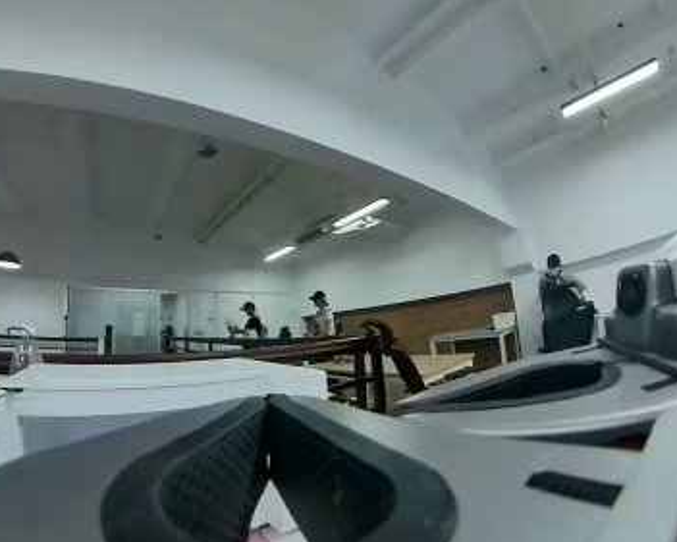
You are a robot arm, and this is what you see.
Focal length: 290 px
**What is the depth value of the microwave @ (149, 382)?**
0.30 m.

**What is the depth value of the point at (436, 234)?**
5.22 m.

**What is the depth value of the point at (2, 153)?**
1.79 m.

